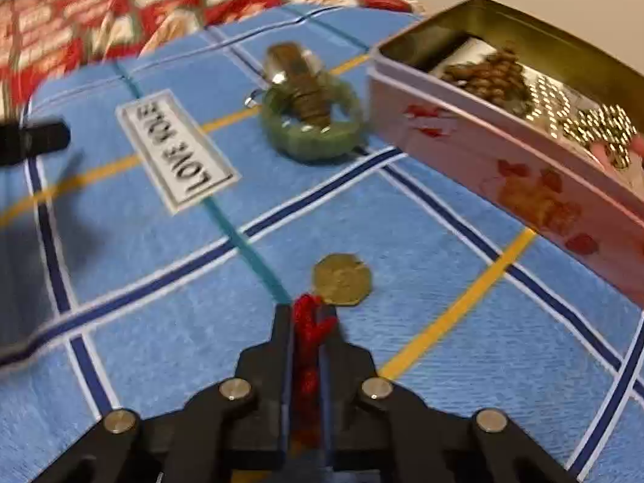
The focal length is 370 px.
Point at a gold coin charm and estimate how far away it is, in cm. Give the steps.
Pixel: (342, 280)
Edges: (312, 279), (371, 279)
Apparent span = 371 - 312 = 59 px
True span ≈ 2.2 cm
Distance from the camera = focal length · true span / apparent span = 370 · 2.2 / 59 = 13.8 cm
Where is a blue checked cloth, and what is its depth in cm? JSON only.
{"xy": [99, 299], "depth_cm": 12.7}
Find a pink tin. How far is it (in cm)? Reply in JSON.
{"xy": [529, 173], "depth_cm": 13.4}
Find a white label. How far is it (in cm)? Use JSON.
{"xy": [183, 162], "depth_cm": 18.0}
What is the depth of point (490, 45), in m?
0.239
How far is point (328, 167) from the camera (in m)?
0.176
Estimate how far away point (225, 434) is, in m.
0.066
